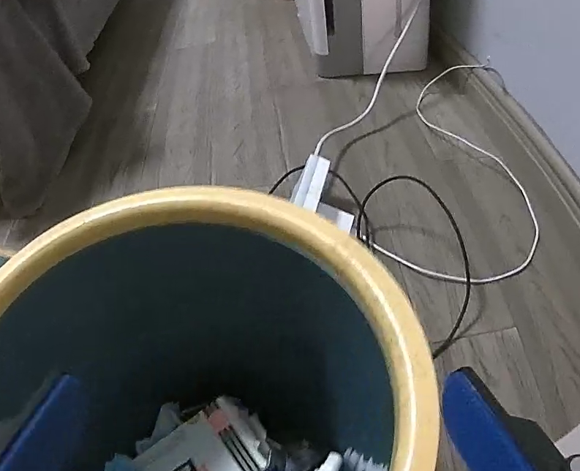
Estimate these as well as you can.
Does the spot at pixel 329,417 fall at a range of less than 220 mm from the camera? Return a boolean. False
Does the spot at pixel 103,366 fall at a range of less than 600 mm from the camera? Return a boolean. True
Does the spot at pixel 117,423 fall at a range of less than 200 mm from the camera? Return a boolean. False
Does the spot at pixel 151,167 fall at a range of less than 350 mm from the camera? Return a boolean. False
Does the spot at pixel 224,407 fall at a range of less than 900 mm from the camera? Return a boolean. True
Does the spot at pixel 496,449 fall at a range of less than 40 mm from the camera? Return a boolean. False
